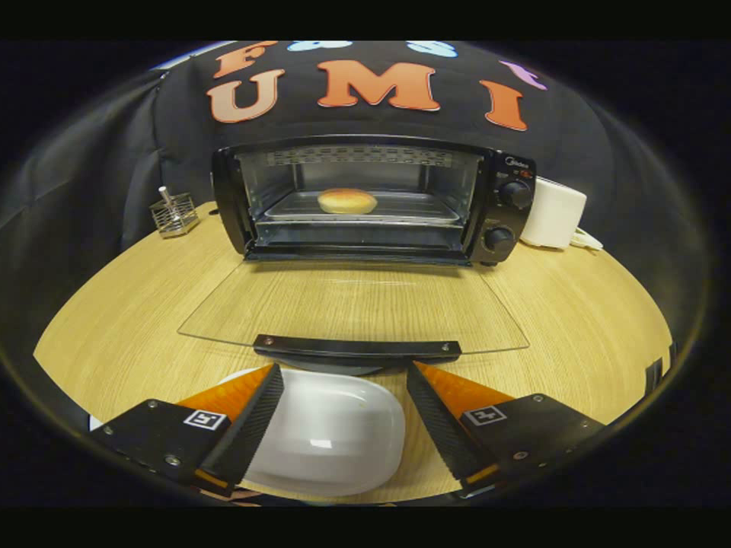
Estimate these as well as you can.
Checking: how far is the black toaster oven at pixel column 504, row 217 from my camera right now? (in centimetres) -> 25.8 centimetres
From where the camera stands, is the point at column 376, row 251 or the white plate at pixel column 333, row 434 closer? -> the white plate at pixel column 333, row 434
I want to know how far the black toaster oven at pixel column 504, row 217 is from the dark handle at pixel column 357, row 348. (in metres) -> 0.237 metres
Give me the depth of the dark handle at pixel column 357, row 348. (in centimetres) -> 17.4 centimetres
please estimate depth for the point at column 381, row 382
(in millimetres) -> 182 millimetres
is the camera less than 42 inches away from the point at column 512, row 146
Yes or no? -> yes
